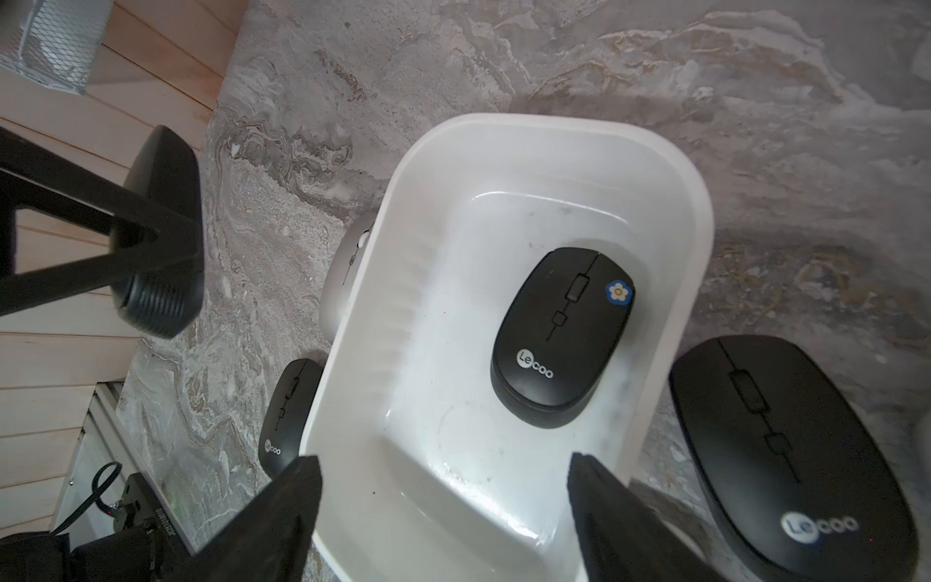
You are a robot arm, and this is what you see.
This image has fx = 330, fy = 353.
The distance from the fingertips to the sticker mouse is ten centimetres.
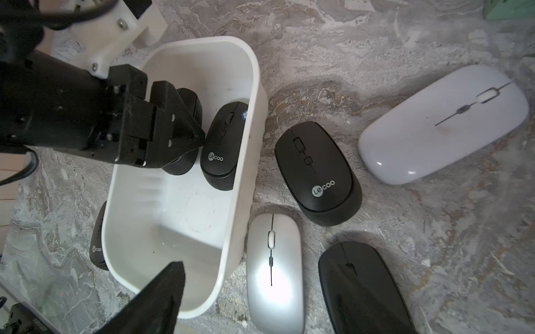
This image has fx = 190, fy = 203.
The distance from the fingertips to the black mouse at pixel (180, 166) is seventeen centimetres.
